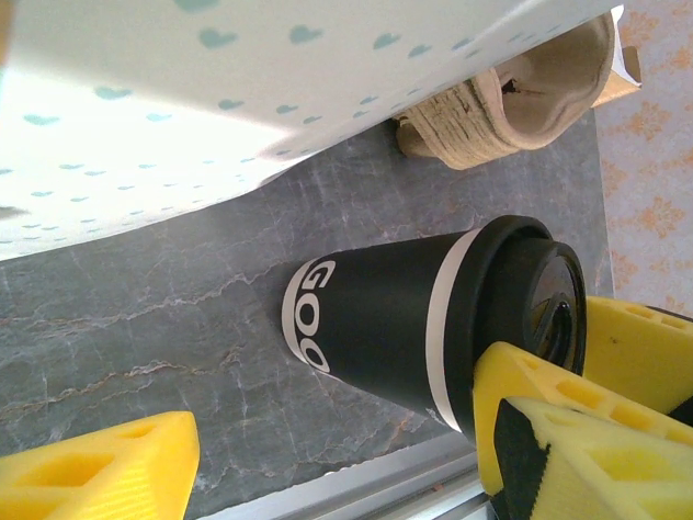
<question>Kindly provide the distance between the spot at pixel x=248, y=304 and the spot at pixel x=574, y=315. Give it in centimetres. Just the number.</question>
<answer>14.6</answer>
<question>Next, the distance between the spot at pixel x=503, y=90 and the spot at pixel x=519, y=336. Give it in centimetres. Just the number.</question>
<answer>19.6</answer>
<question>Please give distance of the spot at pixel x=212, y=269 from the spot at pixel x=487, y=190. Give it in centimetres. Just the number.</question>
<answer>26.3</answer>
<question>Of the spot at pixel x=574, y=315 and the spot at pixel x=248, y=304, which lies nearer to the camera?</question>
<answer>spot at pixel x=574, y=315</answer>
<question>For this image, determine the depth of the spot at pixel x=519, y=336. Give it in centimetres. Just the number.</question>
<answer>13.5</answer>
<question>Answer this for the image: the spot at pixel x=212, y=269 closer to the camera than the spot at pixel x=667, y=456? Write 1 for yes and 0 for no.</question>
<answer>0</answer>
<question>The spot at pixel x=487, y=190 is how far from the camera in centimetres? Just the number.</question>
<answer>37.7</answer>
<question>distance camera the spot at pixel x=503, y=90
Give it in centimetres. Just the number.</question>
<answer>27.3</answer>
